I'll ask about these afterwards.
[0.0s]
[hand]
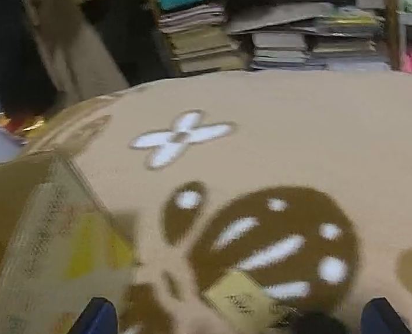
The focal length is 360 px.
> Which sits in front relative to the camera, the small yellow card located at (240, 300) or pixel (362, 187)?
The small yellow card located at (240, 300) and pixel (362, 187) differ in depth, and the closer of them is the small yellow card located at (240, 300).
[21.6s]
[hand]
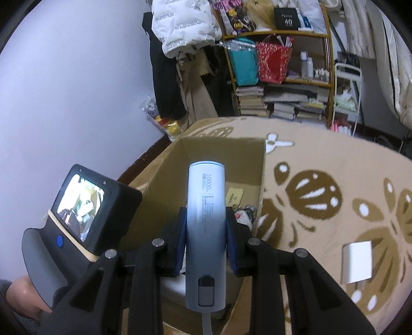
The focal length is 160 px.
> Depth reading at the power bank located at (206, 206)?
Relative to the camera, the power bank located at (206, 206) sits at a depth of 10.5 centimeters.
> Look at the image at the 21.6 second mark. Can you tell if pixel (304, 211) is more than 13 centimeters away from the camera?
yes
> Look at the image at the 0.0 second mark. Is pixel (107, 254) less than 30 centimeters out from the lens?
yes
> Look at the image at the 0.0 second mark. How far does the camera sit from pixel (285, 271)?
From the lens, pixel (285, 271) is about 22.1 centimeters away.
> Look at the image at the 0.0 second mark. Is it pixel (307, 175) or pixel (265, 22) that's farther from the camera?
Comparing pixel (265, 22) and pixel (307, 175), the more distant object is pixel (265, 22).
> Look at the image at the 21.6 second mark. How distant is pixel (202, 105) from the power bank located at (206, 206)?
The direct distance between the power bank located at (206, 206) and pixel (202, 105) works out to 107.7 centimeters.
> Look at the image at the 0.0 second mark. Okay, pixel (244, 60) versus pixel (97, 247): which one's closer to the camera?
Looking at pixel (244, 60) and pixel (97, 247), the camera sits closer to pixel (97, 247).
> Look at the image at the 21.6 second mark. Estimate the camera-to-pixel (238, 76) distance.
Pixel (238, 76) sits 86.9 centimeters from the camera.
